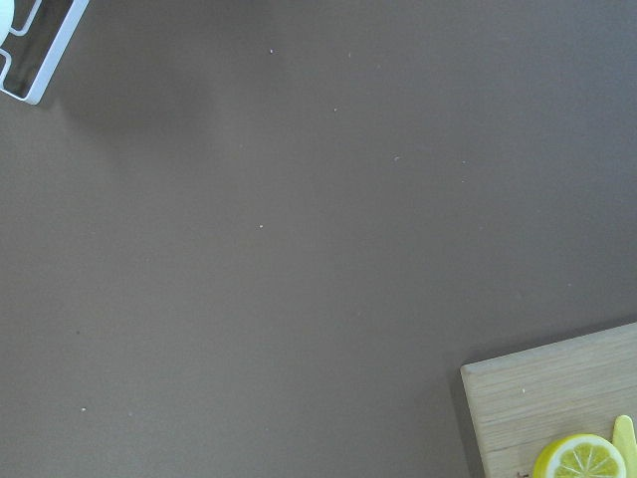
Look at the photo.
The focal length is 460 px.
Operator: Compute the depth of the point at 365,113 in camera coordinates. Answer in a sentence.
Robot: Its depth is about 35.3 cm.
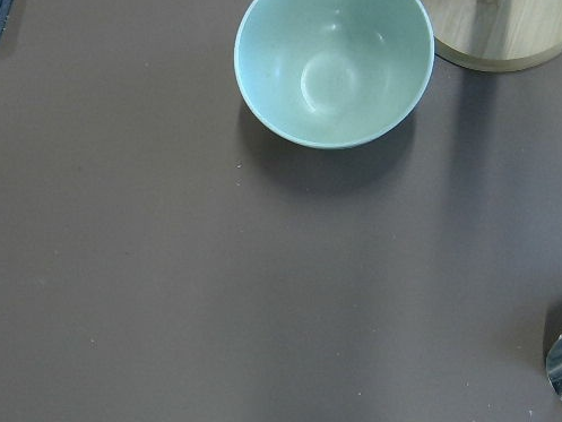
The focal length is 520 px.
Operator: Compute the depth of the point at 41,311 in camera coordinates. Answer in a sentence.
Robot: Its depth is about 41.9 cm.
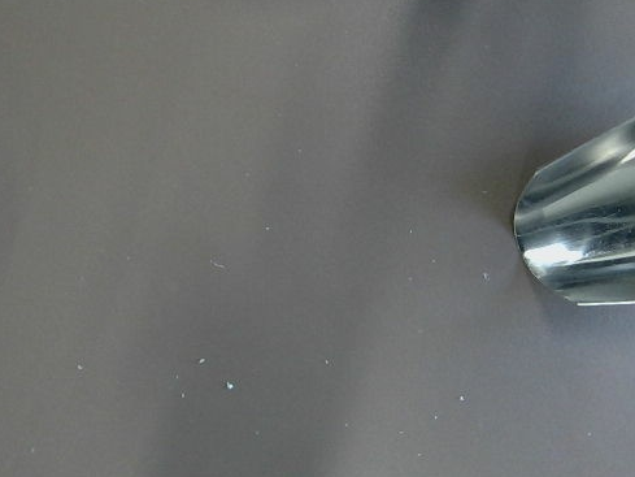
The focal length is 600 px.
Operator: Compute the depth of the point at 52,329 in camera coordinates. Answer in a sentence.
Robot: Its depth is about 32.6 cm.
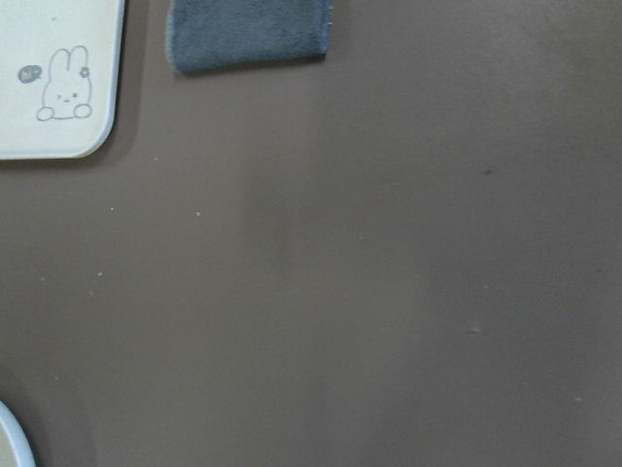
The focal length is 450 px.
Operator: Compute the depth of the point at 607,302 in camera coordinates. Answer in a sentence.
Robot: Its depth is about 24.6 cm.
